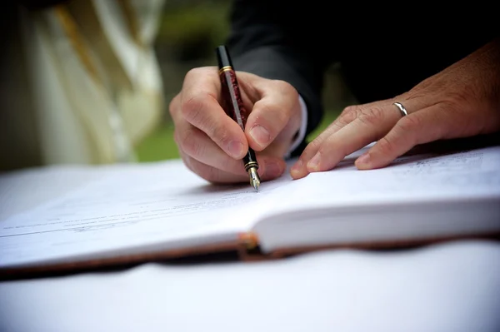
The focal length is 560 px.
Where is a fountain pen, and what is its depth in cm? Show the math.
Location: (236, 108)
Opposite edges: (219, 47), (257, 190)
Apparent size = √((257 - 219)² + (190 - 47)²) = 148 px
Physical size ≈ 12.3 cm
Depth = focal length · physical size / apparent size = 560 · 12.3 / 148 = 46.5 cm
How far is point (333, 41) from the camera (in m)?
0.668
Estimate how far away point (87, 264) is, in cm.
33.8
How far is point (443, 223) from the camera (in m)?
0.311
